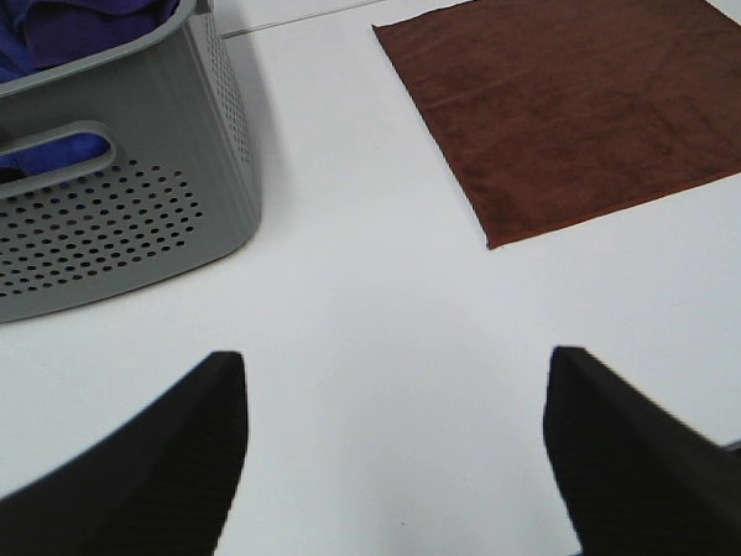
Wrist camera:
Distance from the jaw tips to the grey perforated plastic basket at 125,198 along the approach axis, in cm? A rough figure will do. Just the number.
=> 27
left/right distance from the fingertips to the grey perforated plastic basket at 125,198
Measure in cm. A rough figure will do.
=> 17 left
